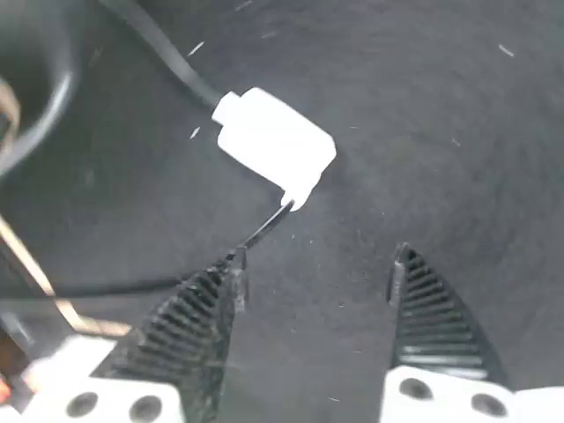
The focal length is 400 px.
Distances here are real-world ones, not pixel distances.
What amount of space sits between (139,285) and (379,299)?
0.146m

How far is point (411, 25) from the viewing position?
0.600 ft

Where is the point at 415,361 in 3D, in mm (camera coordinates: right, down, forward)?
(29, 33, 84)

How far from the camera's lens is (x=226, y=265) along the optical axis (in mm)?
120

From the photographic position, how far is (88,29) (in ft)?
0.602

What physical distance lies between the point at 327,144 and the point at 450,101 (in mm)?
63

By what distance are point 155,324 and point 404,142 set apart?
0.158 metres

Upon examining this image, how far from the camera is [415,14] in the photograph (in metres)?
0.181

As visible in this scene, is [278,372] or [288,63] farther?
[278,372]

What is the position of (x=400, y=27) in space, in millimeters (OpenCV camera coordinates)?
(56, -81, 183)

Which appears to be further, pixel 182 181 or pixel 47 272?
pixel 47 272

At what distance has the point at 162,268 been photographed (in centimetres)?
23.6

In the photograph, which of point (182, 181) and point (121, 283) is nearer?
point (182, 181)

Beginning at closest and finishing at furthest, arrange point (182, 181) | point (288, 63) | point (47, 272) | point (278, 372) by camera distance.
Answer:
point (288, 63) < point (182, 181) < point (47, 272) < point (278, 372)

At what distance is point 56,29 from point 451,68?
184 millimetres

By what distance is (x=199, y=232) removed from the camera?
0.226 metres

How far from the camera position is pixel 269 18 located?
0.181 meters

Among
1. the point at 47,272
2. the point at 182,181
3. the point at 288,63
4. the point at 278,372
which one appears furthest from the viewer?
the point at 278,372

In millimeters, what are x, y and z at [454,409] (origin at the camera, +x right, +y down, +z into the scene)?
(31, 36, 70)

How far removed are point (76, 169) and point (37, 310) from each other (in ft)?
0.333

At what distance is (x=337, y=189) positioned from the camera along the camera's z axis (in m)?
0.216

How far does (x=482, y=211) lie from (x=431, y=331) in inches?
6.14

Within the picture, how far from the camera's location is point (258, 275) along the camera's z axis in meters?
0.238
